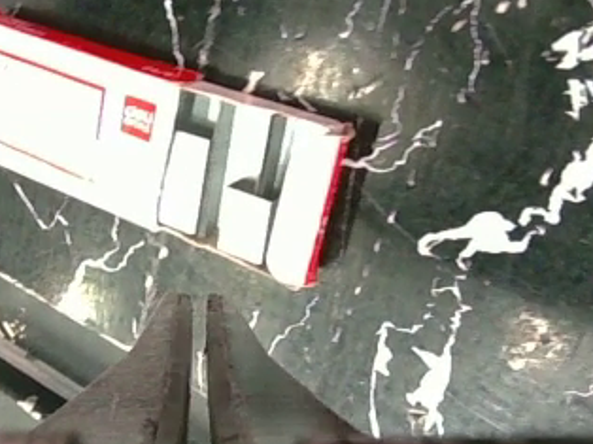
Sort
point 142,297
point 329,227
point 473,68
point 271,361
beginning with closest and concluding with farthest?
1. point 271,361
2. point 473,68
3. point 329,227
4. point 142,297

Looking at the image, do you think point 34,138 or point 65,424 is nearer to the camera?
point 65,424

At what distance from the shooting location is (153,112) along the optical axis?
17.5cm

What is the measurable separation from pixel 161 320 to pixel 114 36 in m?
0.09

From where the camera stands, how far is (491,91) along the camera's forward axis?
15.3 cm

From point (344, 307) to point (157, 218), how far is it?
0.168 feet

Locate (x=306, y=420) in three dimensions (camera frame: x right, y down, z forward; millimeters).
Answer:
(1, 23, 85)

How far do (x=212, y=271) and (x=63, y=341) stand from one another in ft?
0.29

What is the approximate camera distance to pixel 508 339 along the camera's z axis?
16.8 cm

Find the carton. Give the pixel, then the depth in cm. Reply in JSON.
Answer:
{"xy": [155, 146], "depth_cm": 17.7}

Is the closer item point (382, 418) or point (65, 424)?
point (65, 424)

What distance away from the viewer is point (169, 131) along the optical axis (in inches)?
6.86

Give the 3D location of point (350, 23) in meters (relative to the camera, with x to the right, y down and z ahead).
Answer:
(0.011, -0.043, 0.161)

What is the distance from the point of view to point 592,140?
0.15 m

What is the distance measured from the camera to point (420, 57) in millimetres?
157

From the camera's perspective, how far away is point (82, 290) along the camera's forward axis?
21.9 cm

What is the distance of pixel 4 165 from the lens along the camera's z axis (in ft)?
0.66
